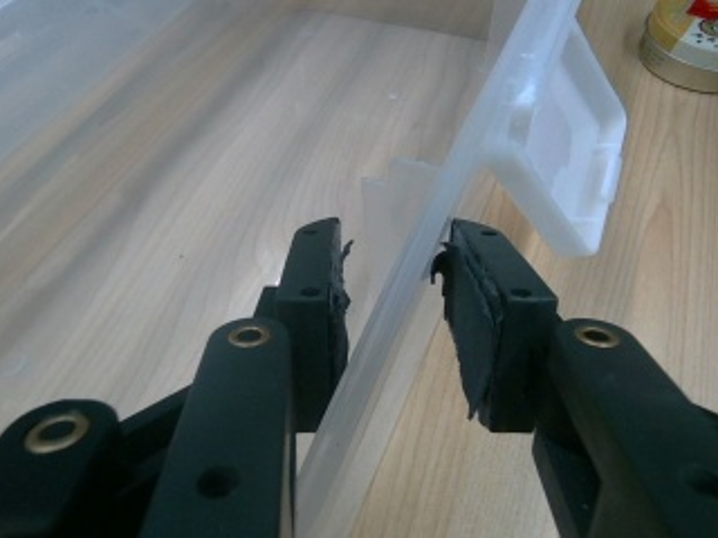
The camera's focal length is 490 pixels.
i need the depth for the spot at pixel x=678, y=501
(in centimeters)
The spot at pixel x=678, y=501 appears at a camera distance of 4.8 centimeters.
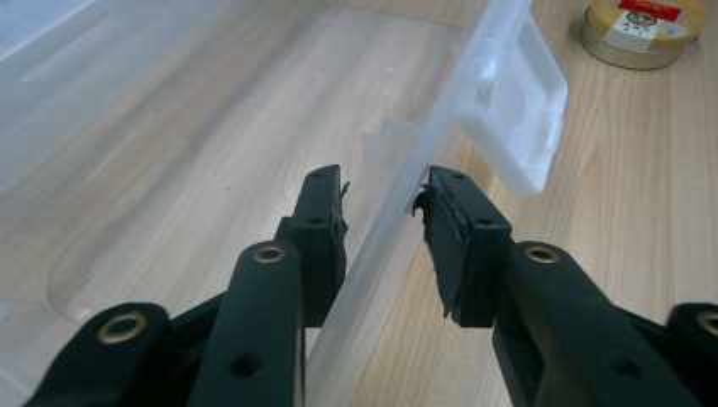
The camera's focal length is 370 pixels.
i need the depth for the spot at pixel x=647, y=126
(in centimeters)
The spot at pixel x=647, y=126 appears at a camera distance of 22.6 centimeters.
